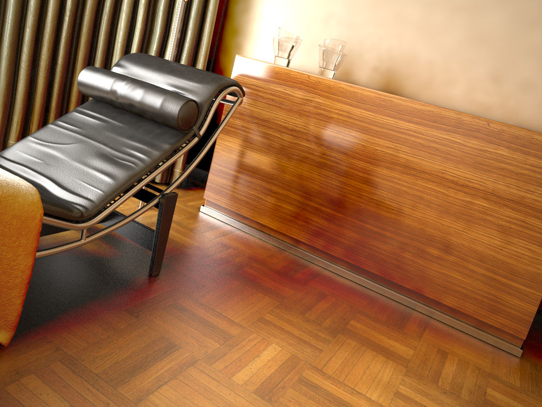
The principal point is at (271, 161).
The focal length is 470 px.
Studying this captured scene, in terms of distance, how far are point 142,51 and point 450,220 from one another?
1.96 meters

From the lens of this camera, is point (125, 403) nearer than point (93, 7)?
Yes

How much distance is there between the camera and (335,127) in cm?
222

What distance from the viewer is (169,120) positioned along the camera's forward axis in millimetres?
1737

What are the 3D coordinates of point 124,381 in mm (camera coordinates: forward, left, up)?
(1248, 391, -588)

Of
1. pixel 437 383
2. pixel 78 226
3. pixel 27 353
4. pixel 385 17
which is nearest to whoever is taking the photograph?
pixel 27 353

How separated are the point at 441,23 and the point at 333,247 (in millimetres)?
1259

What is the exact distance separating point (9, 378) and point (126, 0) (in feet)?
6.93

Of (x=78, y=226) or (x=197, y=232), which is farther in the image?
(x=197, y=232)

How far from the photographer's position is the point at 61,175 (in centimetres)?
163

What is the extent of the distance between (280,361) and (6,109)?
2.09 metres

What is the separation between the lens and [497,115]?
2288mm

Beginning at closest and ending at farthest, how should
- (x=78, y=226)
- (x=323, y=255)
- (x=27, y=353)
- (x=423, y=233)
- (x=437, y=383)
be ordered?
1. (x=27, y=353)
2. (x=78, y=226)
3. (x=437, y=383)
4. (x=423, y=233)
5. (x=323, y=255)

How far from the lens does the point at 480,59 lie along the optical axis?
2.31m

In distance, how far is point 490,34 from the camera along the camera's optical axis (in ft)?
7.48

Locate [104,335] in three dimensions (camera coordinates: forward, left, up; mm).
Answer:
(1409, 502, -525)

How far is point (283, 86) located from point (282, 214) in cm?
65

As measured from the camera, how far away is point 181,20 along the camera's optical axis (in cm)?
230

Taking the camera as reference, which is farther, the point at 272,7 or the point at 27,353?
the point at 272,7

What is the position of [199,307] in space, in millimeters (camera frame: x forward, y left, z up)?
(1692, 260, -527)

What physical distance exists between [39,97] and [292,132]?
1474mm

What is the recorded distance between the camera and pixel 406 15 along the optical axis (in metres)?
2.46

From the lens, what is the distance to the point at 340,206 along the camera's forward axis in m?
2.24
